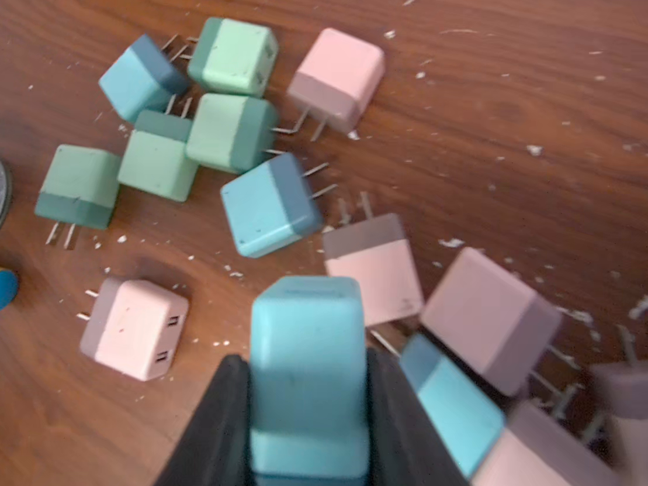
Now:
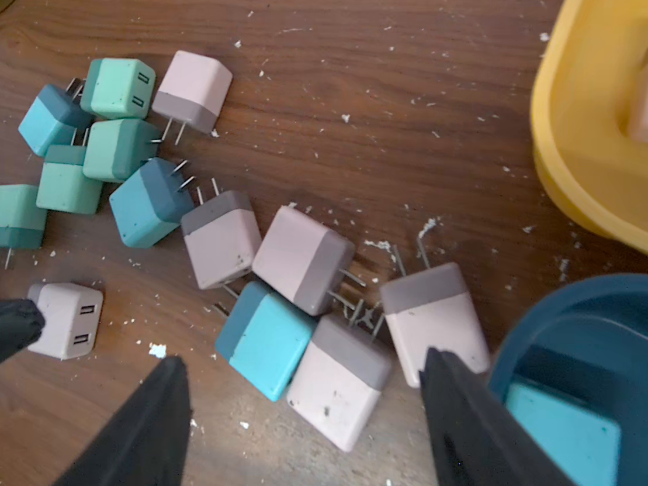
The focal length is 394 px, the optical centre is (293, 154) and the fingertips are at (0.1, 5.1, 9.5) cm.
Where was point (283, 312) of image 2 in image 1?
[467, 385]
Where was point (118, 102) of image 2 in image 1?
[242, 75]
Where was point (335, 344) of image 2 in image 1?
[545, 442]
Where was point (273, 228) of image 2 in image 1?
[454, 274]
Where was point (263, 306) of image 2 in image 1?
[439, 372]
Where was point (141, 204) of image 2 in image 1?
[269, 208]
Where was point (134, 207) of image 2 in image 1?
[259, 210]
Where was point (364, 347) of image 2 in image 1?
[589, 456]
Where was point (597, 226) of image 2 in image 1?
out of view
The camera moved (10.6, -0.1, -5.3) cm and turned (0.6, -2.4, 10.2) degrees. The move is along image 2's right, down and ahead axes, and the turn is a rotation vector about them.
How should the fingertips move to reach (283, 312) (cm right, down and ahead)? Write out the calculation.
Match in image 1: (467, 385)
Lens distortion: small
With the camera's turn undone = (467, 385) rotated by (-0.6, 2.4, -10.2) degrees = (528, 359)
Parallax in x = 528 − 283 = 245 px
Pixels from centre = 528 − 293 = 235 px
Depth = (focal length × move right − pixels from centre × move ahead) / parallax = (394 × 10.6 − 235 × (-5.3)) / 245 = (4176.4 − (-1245.5)) / 245 = 5421.9 / 245 = 22.1 cm
Right of the camera ≈ -0.6 cm
Down from the camera ≈ 8.3 cm
From the fingertips = (right, down, depth) − fingertips = (-0.6, 8.3, 22.1) − (0.1, 5.1, 9.5) = (-0.7, 3.2, 12.6) cm
Between the fingers? no
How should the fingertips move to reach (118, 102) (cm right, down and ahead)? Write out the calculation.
Match in image 1: (242, 75)
Lens distortion: small
With the camera's turn undone = (242, 75) rotated by (-0.6, 2.4, -10.2) degrees = (246, 88)
Parallax in x = 246 − 118 = 128 px
Pixels from centre = 246 − 293 = -47 px
Depth = (focal length × move right − pixels from centre × move ahead) / parallax = (394 × 10.6 − (-47) × (-5.3)) / 128 = (4176.4 − 249.1) / 128 = 3927.3 / 128 = 30.7 cm
Right of the camera ≈ -13.7 cm
Down from the camera ≈ -3.8 cm
From the fingertips = (right, down, depth) − fingertips = (-13.7, -3.8, 30.7) − (0.1, 5.1, 9.5) = (-13.8, -8.9, 21.2) cm
Between the fingers? no
